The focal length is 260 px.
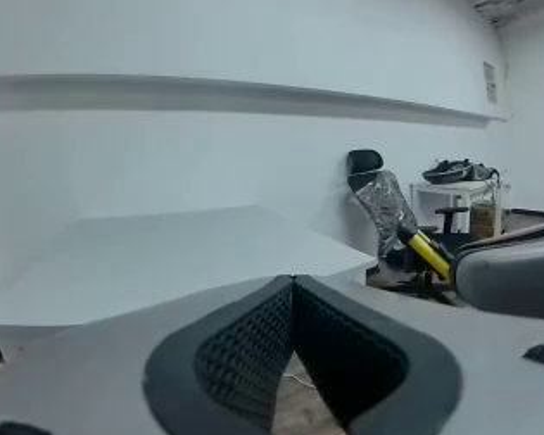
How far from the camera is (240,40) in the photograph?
123.4 cm

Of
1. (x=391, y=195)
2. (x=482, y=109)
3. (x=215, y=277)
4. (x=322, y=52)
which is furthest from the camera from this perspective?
(x=482, y=109)

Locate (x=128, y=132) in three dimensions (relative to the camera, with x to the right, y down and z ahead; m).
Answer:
(-0.786, -0.428, 1.268)

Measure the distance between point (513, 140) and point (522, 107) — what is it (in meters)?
0.516

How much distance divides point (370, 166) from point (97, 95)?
6.054 feet

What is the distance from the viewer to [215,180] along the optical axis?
152.0 cm

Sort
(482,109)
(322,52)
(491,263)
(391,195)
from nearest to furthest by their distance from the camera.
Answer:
(491,263) < (322,52) < (391,195) < (482,109)

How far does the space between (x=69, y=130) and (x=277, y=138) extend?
1207 millimetres

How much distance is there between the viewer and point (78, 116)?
114.5 cm

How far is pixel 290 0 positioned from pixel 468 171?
6.505ft

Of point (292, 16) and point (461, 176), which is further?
point (461, 176)

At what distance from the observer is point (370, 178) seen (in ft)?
5.882

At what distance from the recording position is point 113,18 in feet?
3.130

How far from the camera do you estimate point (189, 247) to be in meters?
0.953

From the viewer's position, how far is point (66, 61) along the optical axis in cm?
93.2

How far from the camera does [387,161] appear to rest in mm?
2032

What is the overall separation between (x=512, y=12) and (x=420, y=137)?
2942 millimetres

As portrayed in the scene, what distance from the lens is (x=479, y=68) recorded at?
2.305 meters

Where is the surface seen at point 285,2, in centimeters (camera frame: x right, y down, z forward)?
(7.0, -133.7, 127.2)

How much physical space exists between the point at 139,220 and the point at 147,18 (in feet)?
3.470

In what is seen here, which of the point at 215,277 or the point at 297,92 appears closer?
the point at 215,277

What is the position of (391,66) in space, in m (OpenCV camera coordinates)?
(0.957, -1.170, 1.701)

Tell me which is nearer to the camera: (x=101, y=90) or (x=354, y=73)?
(x=101, y=90)
